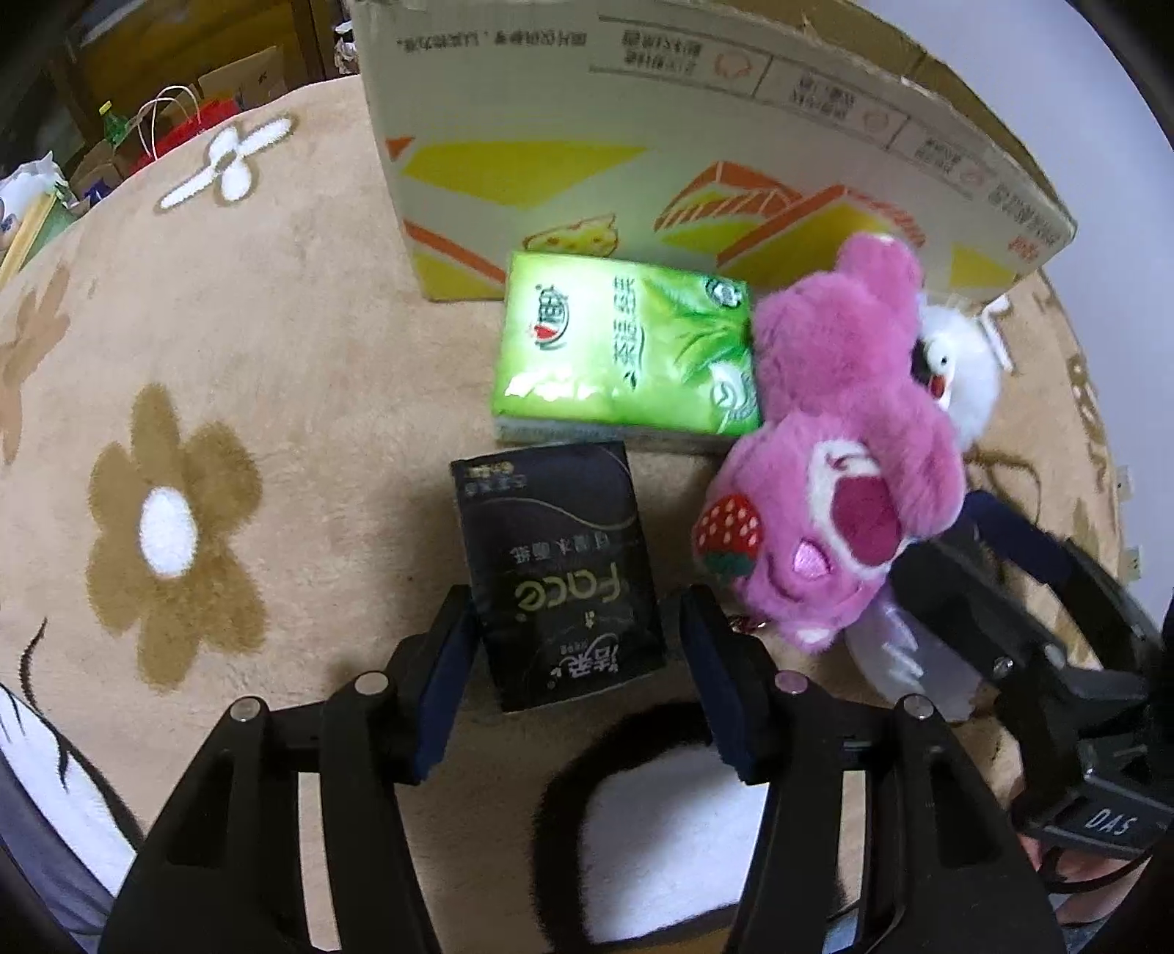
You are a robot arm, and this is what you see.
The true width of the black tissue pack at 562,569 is 4.4 centimeters.
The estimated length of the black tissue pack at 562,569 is 6.3 centimeters.
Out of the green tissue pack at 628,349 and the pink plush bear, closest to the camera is the pink plush bear.
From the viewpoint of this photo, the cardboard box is 8.4 centimeters away.
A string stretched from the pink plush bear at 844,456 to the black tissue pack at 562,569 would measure 7.0 centimeters.
